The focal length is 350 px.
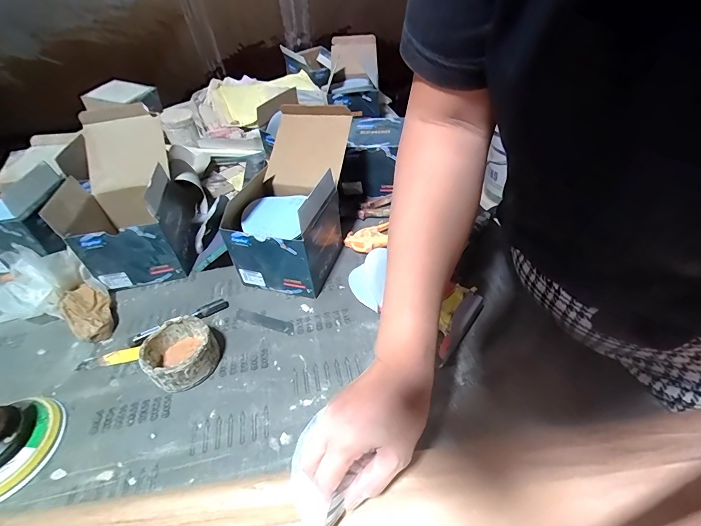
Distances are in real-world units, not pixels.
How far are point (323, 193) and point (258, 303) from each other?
193 millimetres

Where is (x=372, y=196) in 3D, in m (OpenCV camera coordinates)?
(0.045, -0.135, 0.707)

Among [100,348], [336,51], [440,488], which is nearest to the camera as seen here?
[440,488]

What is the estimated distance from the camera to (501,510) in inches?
11.31

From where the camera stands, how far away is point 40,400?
1.399 feet

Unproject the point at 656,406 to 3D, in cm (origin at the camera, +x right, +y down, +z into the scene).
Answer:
(33.1, 15.5, 37.5)

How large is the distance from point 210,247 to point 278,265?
0.17 metres

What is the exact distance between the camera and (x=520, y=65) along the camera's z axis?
0.728ft

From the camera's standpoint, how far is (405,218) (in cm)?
29.6

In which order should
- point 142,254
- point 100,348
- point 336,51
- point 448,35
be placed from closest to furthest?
1. point 448,35
2. point 100,348
3. point 142,254
4. point 336,51

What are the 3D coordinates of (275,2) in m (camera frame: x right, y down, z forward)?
(-0.285, -0.990, 1.317)

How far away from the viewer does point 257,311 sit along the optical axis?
516 millimetres

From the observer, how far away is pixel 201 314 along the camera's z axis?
50.4 cm

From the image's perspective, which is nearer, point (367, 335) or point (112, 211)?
point (367, 335)

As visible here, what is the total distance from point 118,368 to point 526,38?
1.830 ft

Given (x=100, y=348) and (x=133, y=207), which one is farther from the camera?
(x=133, y=207)

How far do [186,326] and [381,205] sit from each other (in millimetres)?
402

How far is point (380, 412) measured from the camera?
25.9cm

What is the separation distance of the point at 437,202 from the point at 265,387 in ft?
0.97

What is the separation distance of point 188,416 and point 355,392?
24.3cm

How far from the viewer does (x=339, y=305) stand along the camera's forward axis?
0.50 m

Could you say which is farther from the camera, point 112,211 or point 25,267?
point 112,211

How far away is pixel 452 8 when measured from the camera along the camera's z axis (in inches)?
9.30
